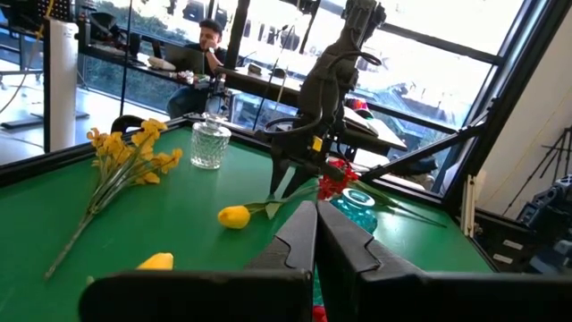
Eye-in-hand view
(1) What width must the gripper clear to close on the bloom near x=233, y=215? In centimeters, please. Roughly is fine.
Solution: Just about 3 cm.
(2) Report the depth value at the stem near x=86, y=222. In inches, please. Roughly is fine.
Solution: Estimated at 13 in.
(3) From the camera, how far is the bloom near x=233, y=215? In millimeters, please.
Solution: Somewhere near 390 mm.
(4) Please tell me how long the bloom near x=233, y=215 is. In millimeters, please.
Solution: 42 mm or so.
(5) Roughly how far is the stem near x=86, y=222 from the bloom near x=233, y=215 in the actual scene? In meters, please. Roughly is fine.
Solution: The distance is about 0.17 m.
